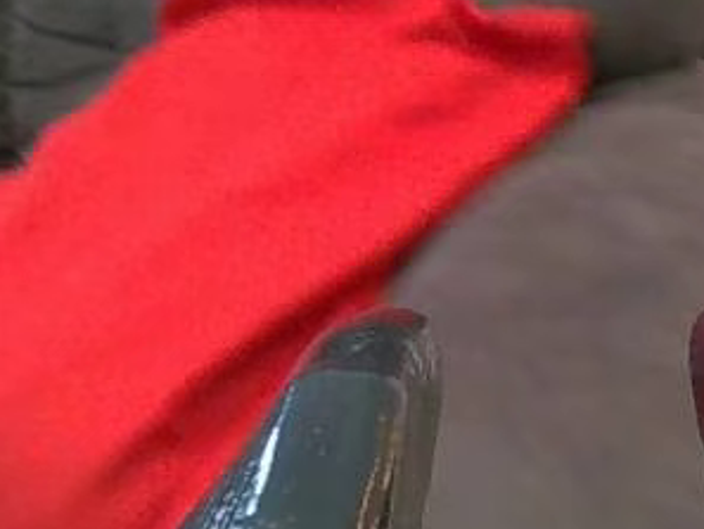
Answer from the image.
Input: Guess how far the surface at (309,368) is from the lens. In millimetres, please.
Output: Roughly 78 millimetres from the viewpoint.
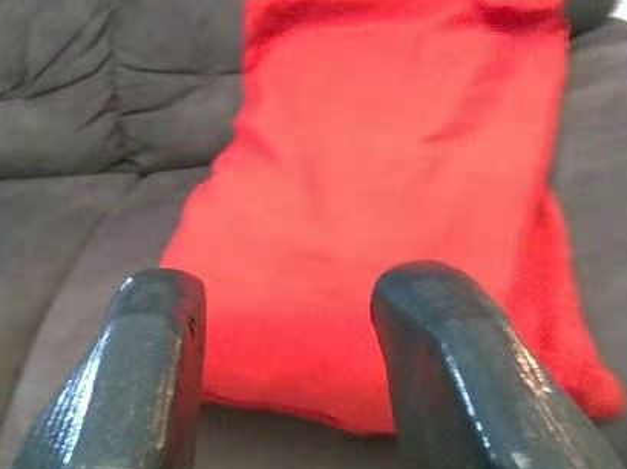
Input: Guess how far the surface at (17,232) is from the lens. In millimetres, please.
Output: Roughly 752 millimetres from the viewpoint.
